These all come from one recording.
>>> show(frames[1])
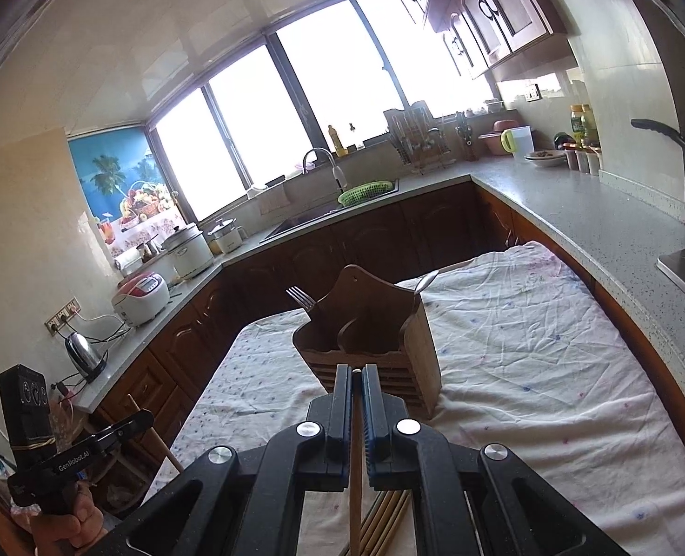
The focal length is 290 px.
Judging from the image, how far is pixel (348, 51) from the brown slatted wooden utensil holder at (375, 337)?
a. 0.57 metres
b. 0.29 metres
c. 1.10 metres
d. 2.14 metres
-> d. 2.14 metres
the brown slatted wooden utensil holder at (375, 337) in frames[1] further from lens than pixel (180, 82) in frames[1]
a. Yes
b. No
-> b. No
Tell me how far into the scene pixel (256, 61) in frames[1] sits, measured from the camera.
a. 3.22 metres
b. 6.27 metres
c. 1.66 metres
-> c. 1.66 metres
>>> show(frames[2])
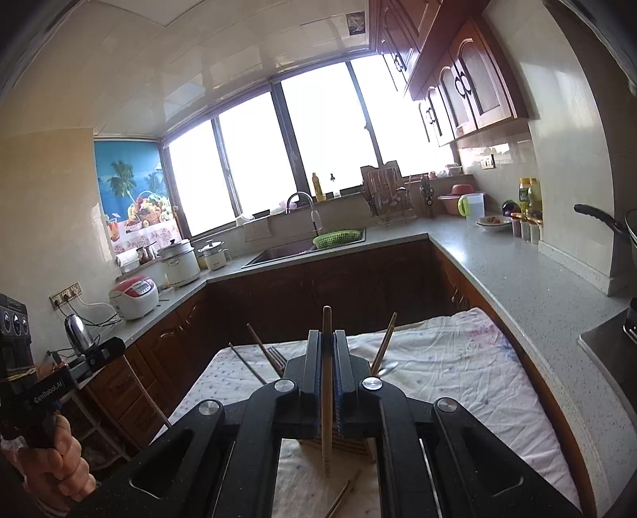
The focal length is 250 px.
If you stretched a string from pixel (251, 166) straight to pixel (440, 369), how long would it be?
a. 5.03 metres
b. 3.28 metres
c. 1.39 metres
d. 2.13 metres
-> d. 2.13 metres
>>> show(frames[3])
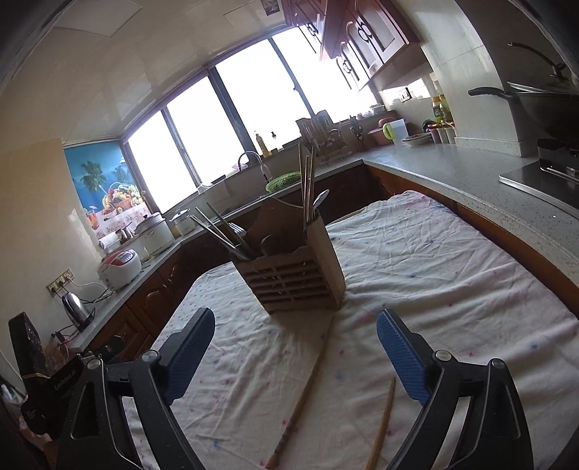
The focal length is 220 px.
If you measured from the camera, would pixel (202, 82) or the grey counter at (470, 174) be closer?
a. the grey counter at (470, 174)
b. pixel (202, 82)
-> a. the grey counter at (470, 174)
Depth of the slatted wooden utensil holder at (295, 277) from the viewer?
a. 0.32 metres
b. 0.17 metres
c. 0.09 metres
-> a. 0.32 metres
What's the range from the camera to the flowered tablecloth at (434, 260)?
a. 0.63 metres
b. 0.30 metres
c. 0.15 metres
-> b. 0.30 metres
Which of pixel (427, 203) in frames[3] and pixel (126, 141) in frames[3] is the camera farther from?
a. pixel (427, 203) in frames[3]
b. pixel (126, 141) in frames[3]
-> b. pixel (126, 141) in frames[3]
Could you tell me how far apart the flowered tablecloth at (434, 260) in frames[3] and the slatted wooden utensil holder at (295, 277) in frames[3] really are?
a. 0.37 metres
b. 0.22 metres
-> b. 0.22 metres
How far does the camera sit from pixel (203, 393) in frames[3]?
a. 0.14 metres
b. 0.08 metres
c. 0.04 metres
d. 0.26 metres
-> d. 0.26 metres
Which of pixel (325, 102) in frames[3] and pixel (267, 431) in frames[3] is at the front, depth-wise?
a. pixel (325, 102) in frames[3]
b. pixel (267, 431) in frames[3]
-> b. pixel (267, 431) in frames[3]
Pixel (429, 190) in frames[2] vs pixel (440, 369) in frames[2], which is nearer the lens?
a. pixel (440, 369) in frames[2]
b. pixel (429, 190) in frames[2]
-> a. pixel (440, 369) in frames[2]
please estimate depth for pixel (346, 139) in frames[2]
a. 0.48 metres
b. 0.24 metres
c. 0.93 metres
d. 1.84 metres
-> d. 1.84 metres
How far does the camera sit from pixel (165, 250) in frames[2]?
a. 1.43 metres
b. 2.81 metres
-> a. 1.43 metres
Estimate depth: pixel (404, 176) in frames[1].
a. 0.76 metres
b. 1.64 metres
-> b. 1.64 metres
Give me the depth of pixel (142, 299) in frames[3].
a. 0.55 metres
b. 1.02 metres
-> b. 1.02 metres
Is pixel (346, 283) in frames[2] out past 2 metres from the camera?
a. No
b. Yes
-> a. No
